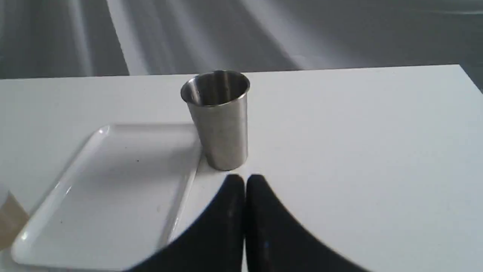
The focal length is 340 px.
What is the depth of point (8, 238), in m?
0.41
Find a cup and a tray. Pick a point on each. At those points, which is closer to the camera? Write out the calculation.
Cup: pixel (219, 119), depth ≈ 41.7 cm
Tray: pixel (113, 188), depth ≈ 47.7 cm
Comparison: 41.7 < 47.7
Closer: cup
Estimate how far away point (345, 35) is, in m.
1.00
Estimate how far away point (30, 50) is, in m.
1.02
